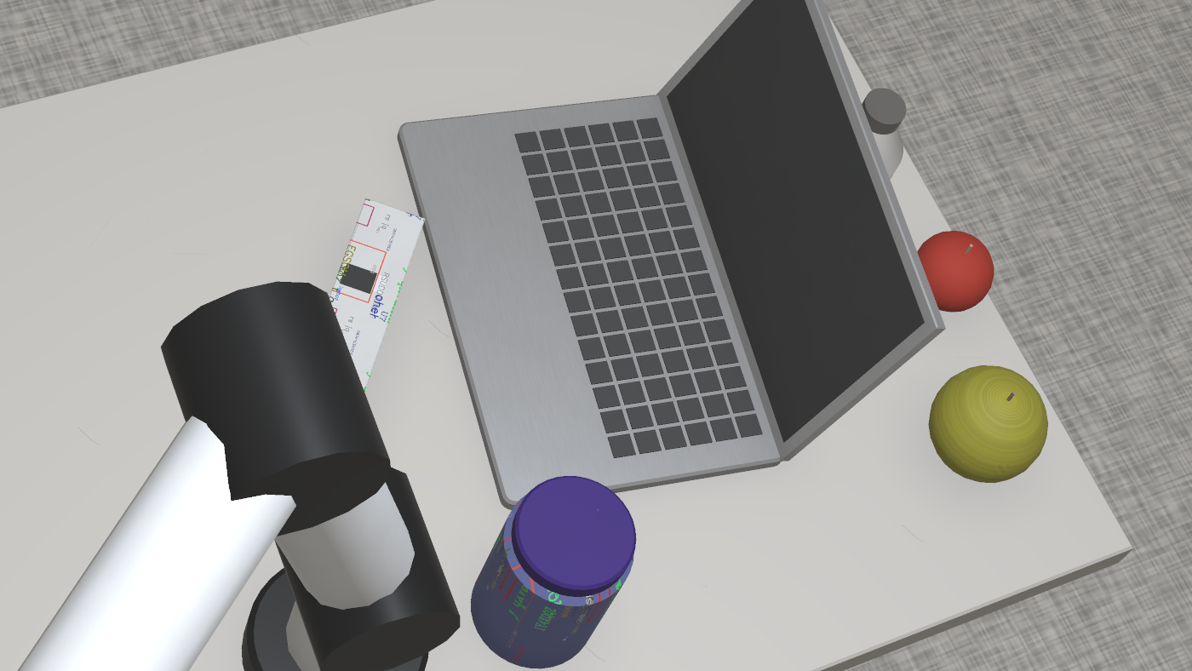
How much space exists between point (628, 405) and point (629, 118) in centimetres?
23.8

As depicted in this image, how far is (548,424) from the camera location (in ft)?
5.66

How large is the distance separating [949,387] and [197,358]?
69.8cm

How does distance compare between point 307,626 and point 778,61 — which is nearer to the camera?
point 307,626

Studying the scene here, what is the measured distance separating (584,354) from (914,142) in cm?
142.9

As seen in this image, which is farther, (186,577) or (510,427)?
(510,427)

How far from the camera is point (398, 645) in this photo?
1.49 meters

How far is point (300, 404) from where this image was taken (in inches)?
47.44

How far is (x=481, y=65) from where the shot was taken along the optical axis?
1869 millimetres

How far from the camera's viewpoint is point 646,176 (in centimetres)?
184.0

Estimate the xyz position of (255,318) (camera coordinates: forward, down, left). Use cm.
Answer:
(122.1, -0.8, 16.5)

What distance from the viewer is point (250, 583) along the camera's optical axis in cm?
163.2

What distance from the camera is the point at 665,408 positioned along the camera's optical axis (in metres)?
1.75

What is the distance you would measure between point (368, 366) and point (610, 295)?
197mm

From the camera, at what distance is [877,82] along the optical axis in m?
3.14

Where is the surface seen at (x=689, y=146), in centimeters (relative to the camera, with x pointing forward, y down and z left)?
(184.5, -13.8, -6.8)
